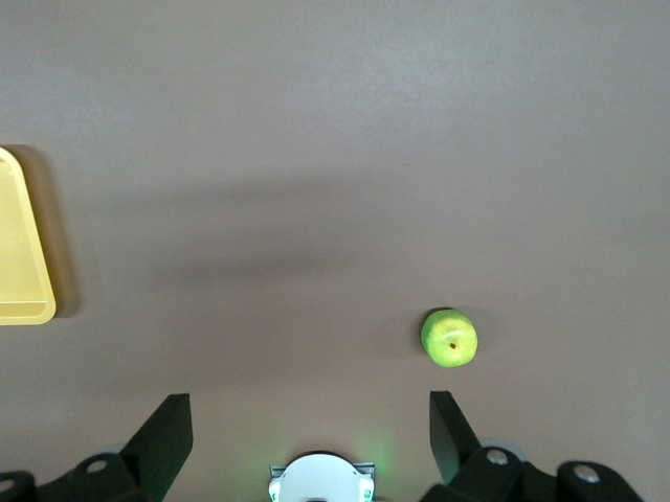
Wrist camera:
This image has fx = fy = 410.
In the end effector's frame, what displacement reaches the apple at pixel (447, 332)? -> Right by 16.9 cm, down by 9.8 cm, forward by 39.5 cm.
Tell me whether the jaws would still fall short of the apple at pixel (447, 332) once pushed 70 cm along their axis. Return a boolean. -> False
